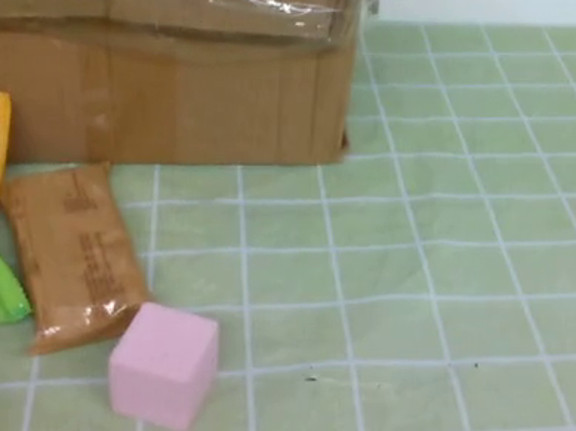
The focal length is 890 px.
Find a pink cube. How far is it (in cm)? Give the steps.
Location: (165, 366)
Edge pixels: (146, 420), (180, 310)
Apparent span = sqrt((180 - 146)^2 + (420 - 310)^2) = 115 px
Physical span: about 5.0 cm
Depth = focal length * physical span / apparent span = 890 * 5.0 / 115 = 38.7 cm
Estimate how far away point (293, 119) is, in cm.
53.3
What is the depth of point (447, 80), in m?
0.653
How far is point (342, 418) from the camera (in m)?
0.417
